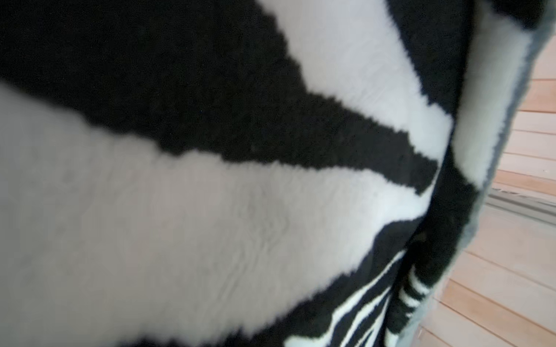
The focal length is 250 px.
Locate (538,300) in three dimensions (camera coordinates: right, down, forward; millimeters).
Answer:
(504, 229, 560)

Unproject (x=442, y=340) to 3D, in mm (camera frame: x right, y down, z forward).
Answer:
(350, 334, 599)

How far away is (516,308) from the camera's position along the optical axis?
0.571 m

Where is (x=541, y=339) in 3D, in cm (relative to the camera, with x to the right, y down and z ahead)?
(48.8, 28.8, 54.1)

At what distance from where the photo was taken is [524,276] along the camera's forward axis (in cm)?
58.2

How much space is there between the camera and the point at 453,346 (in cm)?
58.7

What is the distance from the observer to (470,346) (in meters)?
0.577

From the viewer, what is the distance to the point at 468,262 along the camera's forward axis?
2.068 feet

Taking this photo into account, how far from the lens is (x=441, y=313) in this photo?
61.8cm

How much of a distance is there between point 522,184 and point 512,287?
20.0 centimetres

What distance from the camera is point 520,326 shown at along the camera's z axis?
55.9cm

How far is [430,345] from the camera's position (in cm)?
60.2

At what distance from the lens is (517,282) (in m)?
0.584
